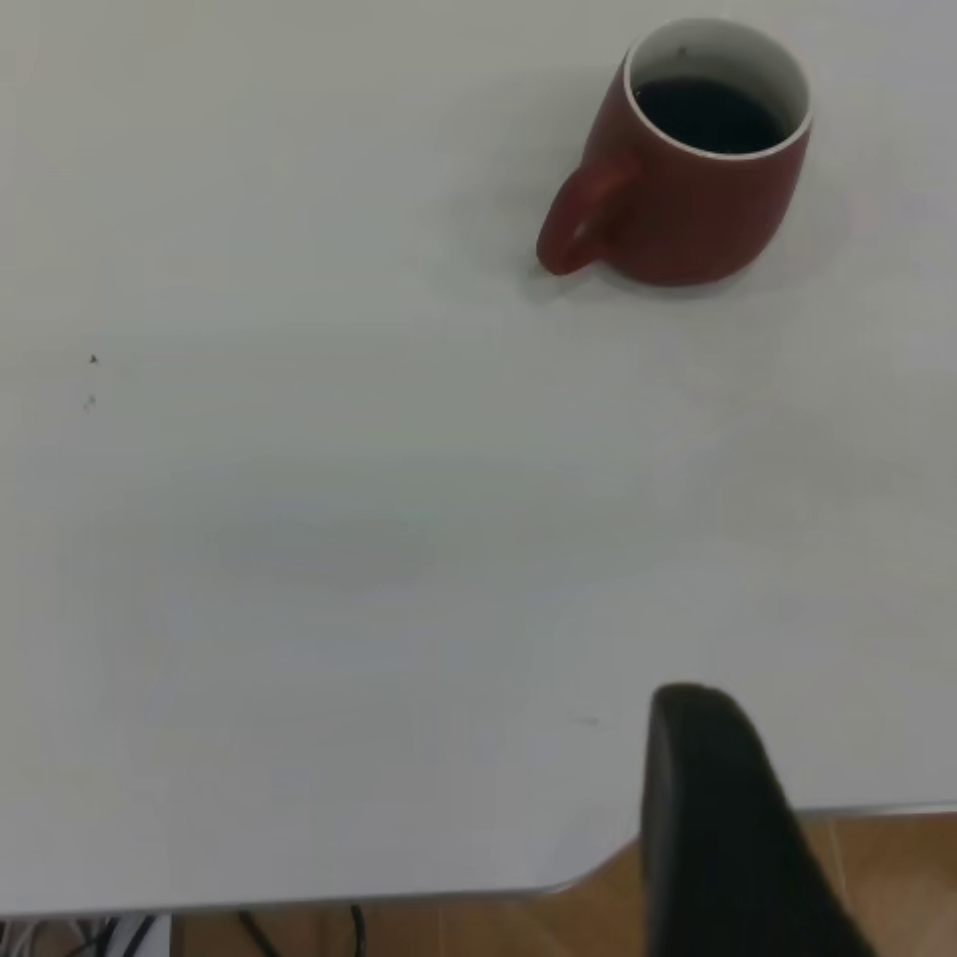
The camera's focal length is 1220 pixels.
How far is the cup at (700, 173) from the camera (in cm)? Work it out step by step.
True size ≈ 9.3 cm
Edge pixels: (594, 122), (784, 215)
Apparent size = √((784 − 594)² + (215 − 122)²) = 212 px
Depth = focal length × true size / apparent size = 1220 × 9.3 / 212 = 53.5 cm
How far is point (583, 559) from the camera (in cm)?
50.4
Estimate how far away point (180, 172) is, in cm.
58.2
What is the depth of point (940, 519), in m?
0.52
